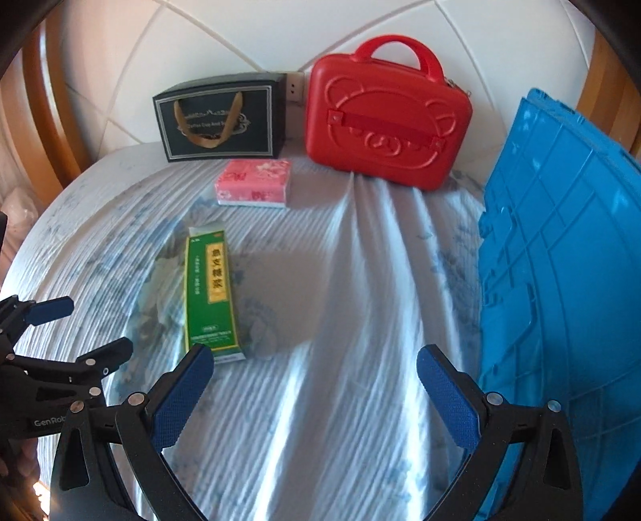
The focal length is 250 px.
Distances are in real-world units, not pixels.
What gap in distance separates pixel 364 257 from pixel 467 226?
252mm

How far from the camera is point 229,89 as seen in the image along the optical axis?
349 mm

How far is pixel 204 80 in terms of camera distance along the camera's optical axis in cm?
37.8

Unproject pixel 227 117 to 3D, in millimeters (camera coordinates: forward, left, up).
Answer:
(398, 177, 309)

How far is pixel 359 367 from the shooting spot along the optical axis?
26.2 centimetres

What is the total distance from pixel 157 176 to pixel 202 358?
0.536 m

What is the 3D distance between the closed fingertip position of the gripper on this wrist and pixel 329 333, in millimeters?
160

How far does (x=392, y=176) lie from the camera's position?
1.440 ft

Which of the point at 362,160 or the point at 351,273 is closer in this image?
the point at 351,273

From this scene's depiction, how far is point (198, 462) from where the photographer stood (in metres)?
0.185

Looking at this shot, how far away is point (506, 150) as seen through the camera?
0.795 feet

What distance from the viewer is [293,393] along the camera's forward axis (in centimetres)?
24.2

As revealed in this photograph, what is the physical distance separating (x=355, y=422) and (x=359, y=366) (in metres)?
0.065

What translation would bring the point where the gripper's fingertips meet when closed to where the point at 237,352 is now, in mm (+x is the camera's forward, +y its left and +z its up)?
(109, 82, -45)

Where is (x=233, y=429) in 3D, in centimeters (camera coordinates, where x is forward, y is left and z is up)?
(21.4, 8.8, -16.5)

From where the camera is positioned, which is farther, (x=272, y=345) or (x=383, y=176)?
(x=383, y=176)

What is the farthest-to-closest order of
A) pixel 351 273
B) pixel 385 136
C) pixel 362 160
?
pixel 362 160
pixel 385 136
pixel 351 273

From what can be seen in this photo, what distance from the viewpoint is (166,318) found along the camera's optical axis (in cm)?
27.8

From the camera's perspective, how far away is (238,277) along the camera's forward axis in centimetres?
32.0

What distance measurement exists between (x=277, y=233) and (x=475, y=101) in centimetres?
55.8

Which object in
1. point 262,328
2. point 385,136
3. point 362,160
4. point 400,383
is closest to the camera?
point 400,383

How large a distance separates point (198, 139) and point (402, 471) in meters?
0.651

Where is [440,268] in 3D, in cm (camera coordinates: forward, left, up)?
(34.8, -19.0, 0.8)

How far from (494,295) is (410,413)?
6.34 inches

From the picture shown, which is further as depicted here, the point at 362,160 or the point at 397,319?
the point at 362,160

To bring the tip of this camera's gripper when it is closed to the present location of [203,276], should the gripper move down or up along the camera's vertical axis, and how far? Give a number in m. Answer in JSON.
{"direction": "up", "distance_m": 0.033}

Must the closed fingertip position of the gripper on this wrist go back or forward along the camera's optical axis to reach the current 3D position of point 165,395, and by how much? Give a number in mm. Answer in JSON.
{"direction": "back", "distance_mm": 64}
